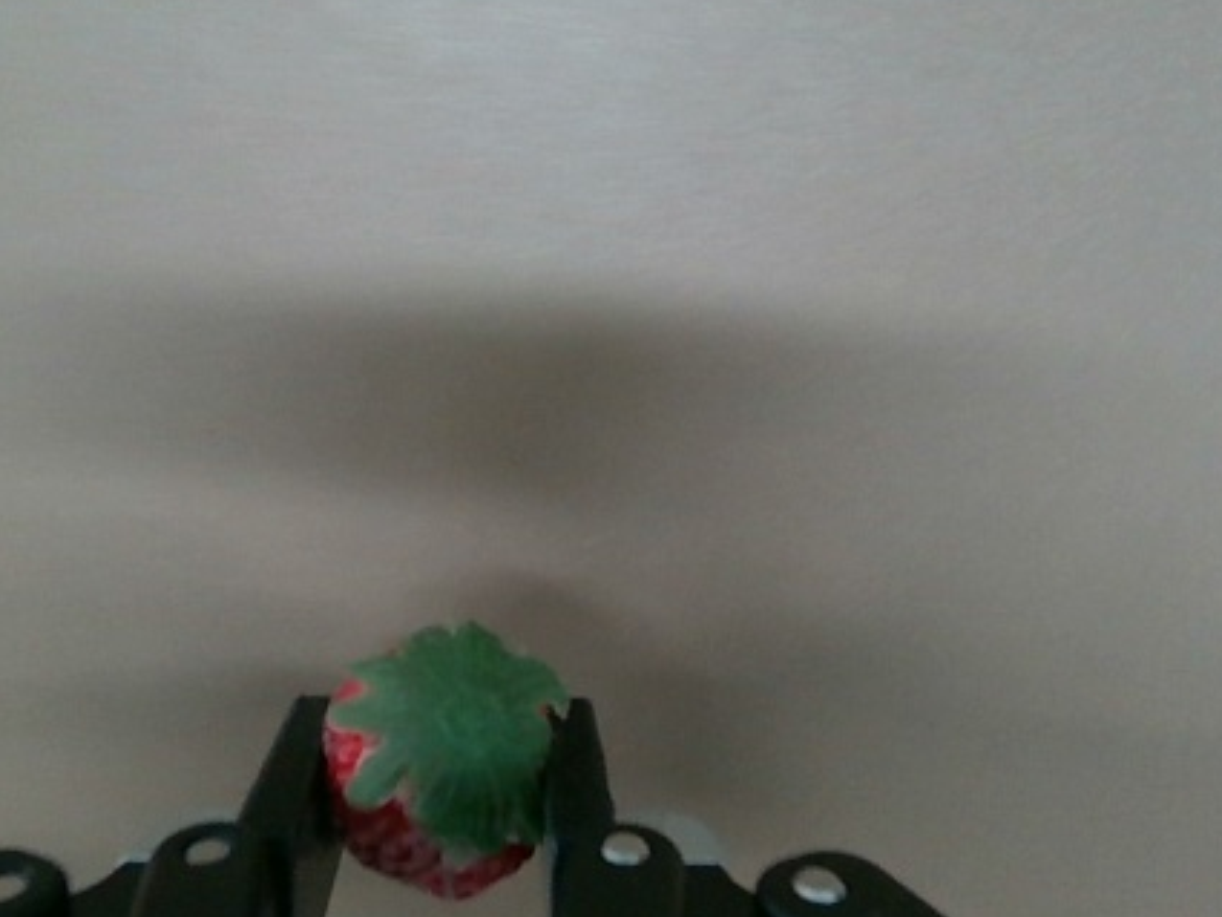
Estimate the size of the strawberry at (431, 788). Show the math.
Physical size ≈ 3.5 cm
Edges: (412, 882), (464, 626)
Size in the image = √((464 - 412)² + (882 - 626)²) = 261 px
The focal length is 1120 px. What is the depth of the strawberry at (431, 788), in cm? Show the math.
Distance from the camera = focal length × physical size / size in the image = 1120 × 3.5 / 261 = 15.0 cm
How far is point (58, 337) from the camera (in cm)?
19.2
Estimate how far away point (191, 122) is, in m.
0.186
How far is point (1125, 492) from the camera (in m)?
0.189
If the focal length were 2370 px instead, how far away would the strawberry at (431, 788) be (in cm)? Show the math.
Distance from the camera = focal length × physical size / size in the image = 2370 × 3.5 / 261 = 31.8 cm
